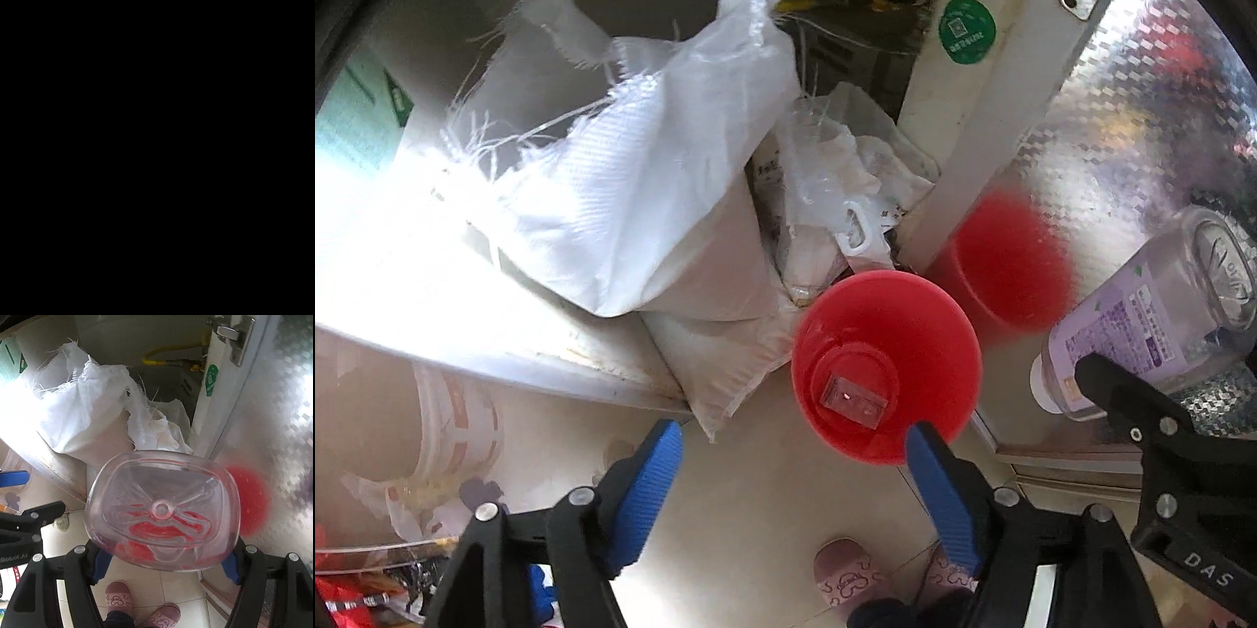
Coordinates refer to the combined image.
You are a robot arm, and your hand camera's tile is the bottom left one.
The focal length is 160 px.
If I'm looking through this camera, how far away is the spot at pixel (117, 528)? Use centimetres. 8.1 cm
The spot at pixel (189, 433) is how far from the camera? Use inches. 13.6 in
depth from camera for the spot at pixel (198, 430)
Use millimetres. 311 mm
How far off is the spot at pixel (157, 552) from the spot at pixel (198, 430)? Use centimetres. 28.2 cm
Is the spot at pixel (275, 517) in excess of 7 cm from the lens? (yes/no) Yes
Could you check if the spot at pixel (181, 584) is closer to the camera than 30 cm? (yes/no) No
